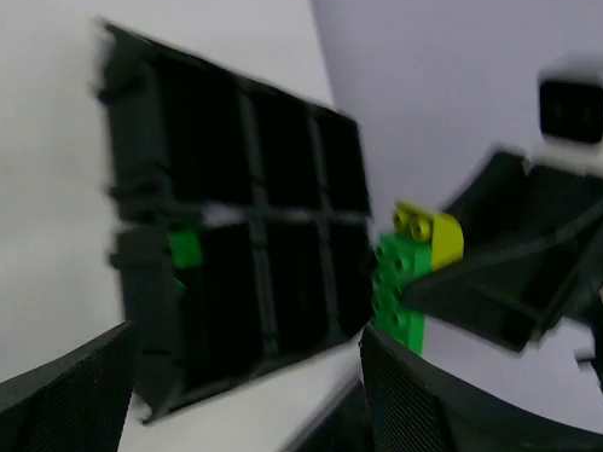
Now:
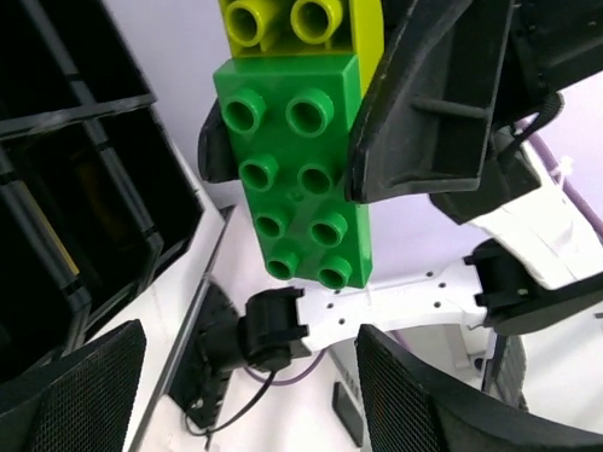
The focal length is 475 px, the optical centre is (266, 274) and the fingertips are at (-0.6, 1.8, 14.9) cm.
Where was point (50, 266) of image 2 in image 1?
[262, 316]
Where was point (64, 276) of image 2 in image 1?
[268, 326]
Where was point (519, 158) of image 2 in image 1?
out of view
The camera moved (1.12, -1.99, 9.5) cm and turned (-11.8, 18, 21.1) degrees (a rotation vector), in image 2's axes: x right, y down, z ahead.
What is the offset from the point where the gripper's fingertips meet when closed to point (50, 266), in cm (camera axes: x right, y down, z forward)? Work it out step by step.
In image 1: (262, 316)
Lens distortion: small
Corrected for the turn = (262, 316) rotated by (11.8, -18, -21.1) degrees = (108, 246)
Shift in x = 108 - 50 = 58 px
Pixels from centre = 108 - 266 = -158 px
Depth = (focal length × move right - pixels from centre × move ahead) / shift = (475 × 1.12 - (-158) × 9.5) / 58 = (532 - (-1501)) / 58 = 2033 / 58 = 35.1 cm
Right of the camera ≈ -16.1 cm
Down from the camera ≈ -0.6 cm
From the fingertips = (right, down, depth) - fingertips = (-16.1, -0.6, 35.1) - (-0.6, 1.8, 14.9) = (-15.5, -2.4, 20.2) cm
Between the fingers? no
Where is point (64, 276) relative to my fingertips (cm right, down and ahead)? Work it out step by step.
In image 1: (268, 326)
Lens distortion: small
Corrected for the turn = (268, 326) rotated by (11.8, -18, -21.1) degrees = (118, 253)
Shift in x = 118 - 64 = 54 px
Pixels from centre = 118 - 266 = -148 px
Depth = (focal length × move right - pixels from centre × move ahead) / shift = (475 × 1.12 - (-148) × 9.5) / 54 = (532 - (-1406)) / 54 = 1938 / 54 = 35.9 cm
Right of the camera = (x - centre x) × depth / focal length = (64 - 266) × 35.9 / 475 = -15.3 cm
Down from the camera = (y - centre y) × depth / focal length = (276 - 274) × 35.9 / 475 = 0.2 cm
From the fingertips = (right, down, depth) - fingertips = (-15.3, 0.2, 35.9) - (-0.6, 1.8, 14.9) = (-14.7, -1.6, 21.0) cm
Between the fingers? no
